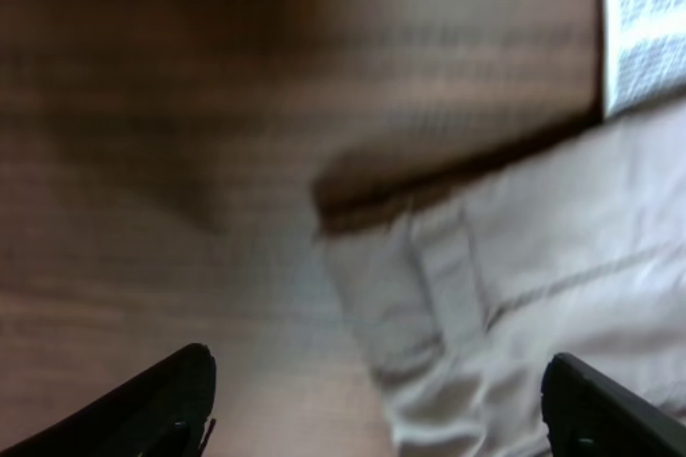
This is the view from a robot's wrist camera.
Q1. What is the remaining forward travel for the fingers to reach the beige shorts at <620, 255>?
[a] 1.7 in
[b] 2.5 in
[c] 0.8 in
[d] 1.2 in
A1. a

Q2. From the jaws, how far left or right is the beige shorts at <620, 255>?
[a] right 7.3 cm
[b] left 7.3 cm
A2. a

